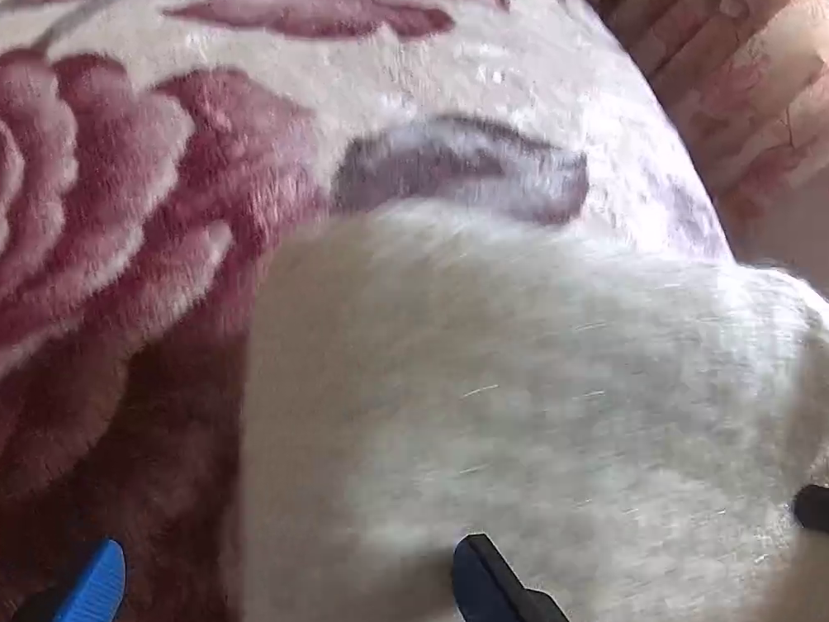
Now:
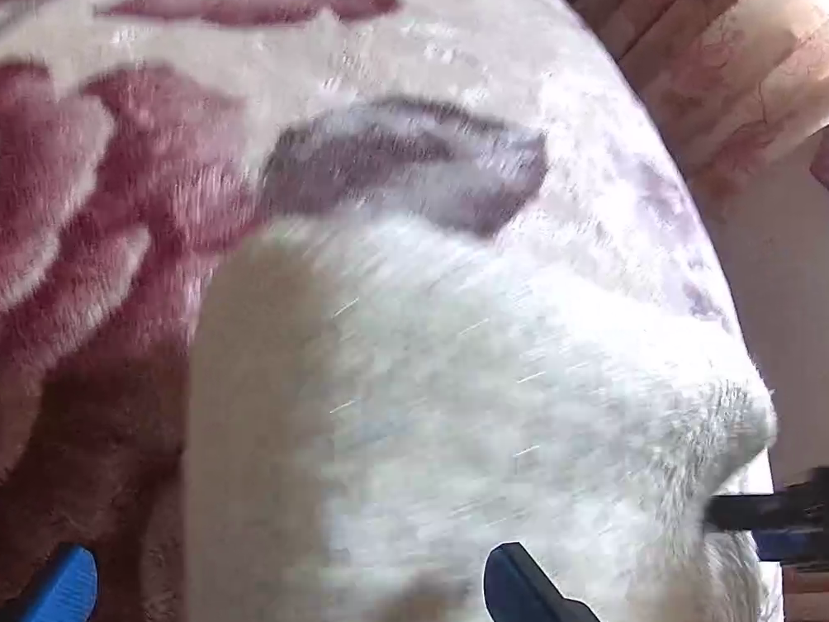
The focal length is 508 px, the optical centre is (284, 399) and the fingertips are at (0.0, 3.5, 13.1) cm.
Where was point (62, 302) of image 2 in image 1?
[147, 289]
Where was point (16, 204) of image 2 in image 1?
[98, 193]
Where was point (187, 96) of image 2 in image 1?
[260, 102]
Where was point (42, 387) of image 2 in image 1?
[127, 368]
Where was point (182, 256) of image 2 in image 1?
[262, 253]
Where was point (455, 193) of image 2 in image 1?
[506, 209]
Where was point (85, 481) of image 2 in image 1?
[168, 458]
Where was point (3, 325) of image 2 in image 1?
[88, 307]
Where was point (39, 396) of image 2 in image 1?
[124, 377]
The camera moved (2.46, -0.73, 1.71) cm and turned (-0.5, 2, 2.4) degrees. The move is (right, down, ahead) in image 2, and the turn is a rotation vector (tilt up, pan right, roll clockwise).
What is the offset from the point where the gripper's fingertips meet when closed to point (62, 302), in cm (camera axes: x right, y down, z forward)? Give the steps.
Same point in image 1: (147, 289)
Lens distortion: too large to triangulate
Depth ≈ 20.7 cm
Right of the camera ≈ -9.9 cm
Down from the camera ≈ -4.3 cm
Offset = (right, down, depth) - fingertips = (-9.9, -4.3, 20.7) - (0.0, 3.5, 13.1) = (-9.9, -7.8, 7.6) cm
Would closing now pinch that exact spot? no
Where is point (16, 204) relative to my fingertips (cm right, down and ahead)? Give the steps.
Same point in image 1: (98, 193)
Lens distortion: too large to triangulate
Depth ≈ 21.3 cm
Right of the camera ≈ -13.3 cm
Down from the camera ≈ -9.7 cm
Offset = (right, down, depth) - fingertips = (-13.3, -9.7, 21.3) - (0.0, 3.5, 13.1) = (-13.3, -13.2, 8.2) cm
Would closing now pinch that exact spot? no
